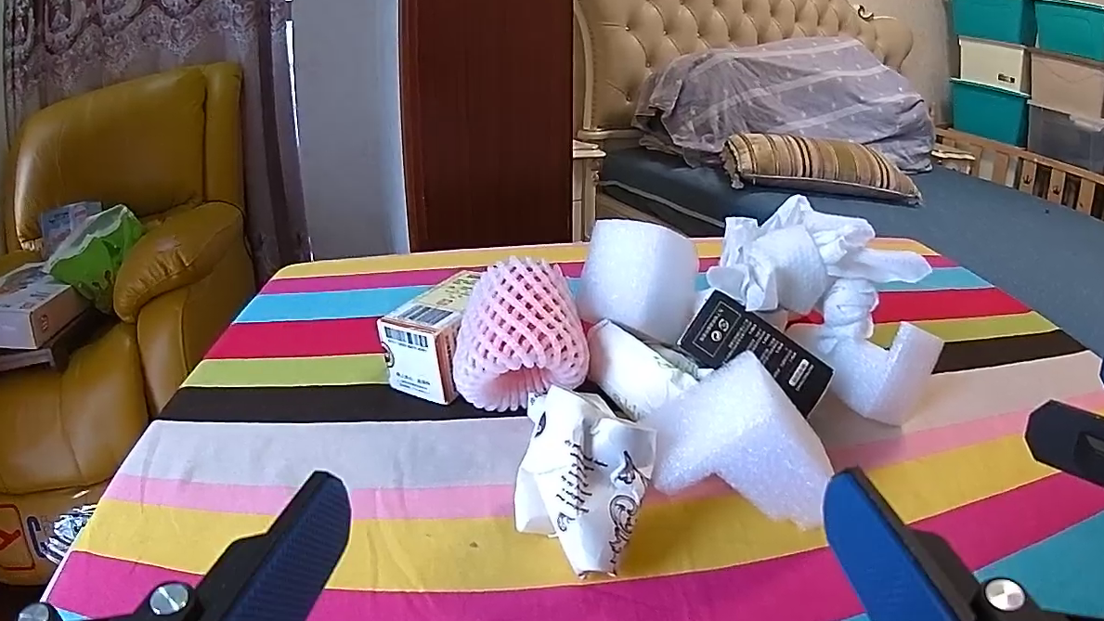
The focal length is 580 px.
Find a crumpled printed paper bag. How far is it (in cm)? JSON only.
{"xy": [586, 496], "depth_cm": 23.0}
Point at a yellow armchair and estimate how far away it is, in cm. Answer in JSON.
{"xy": [180, 260], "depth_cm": 90.1}
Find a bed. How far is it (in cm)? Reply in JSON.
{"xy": [962, 226], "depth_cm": 127.2}
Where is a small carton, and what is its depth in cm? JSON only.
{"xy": [423, 347], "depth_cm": 35.3}
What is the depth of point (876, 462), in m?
0.30
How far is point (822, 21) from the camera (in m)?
2.33
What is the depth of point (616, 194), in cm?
205.6
